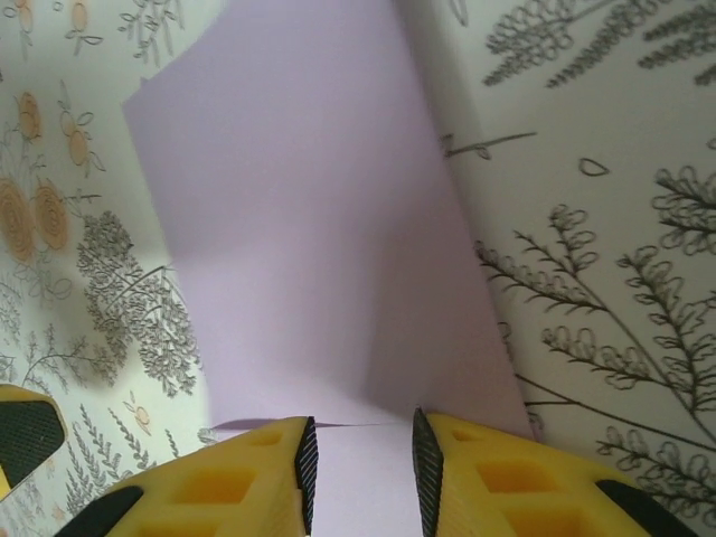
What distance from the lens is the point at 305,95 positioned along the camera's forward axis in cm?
9.5

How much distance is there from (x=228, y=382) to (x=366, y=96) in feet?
0.300

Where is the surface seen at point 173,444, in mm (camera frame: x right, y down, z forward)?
(-69, 65, 159)

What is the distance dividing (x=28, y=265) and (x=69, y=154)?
0.078 metres

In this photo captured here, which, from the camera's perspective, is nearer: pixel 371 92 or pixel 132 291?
pixel 371 92

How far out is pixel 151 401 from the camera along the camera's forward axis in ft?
0.529

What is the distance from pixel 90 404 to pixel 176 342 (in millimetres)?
88

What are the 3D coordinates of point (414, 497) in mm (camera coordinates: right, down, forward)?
(12, 53, 100)

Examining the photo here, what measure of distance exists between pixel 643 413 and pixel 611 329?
0.048ft

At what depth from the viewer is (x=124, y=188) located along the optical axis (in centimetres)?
14.3

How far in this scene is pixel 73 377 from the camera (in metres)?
0.200

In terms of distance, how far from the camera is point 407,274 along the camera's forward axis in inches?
3.51

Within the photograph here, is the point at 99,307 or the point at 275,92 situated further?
the point at 99,307

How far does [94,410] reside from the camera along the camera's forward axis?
0.193m

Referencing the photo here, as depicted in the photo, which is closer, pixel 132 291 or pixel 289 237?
pixel 289 237

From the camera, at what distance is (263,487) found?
0.063 metres

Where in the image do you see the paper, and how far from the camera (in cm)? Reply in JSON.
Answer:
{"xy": [302, 224], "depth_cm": 10.2}

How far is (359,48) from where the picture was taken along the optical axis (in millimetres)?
85
